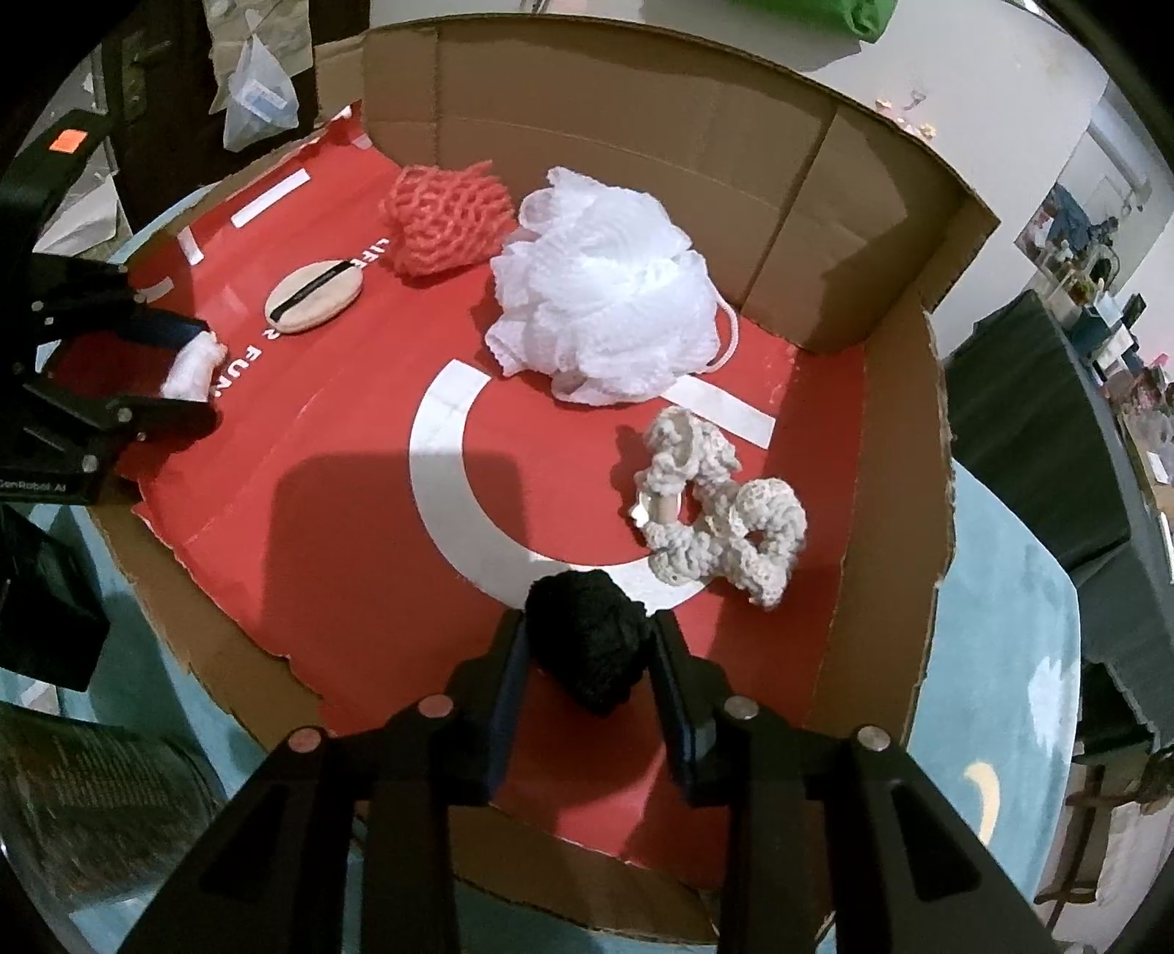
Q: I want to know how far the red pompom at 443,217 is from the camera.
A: About 15.6 cm
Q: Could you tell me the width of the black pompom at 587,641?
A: About 3.7 cm
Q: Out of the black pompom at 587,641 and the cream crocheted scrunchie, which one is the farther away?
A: The cream crocheted scrunchie
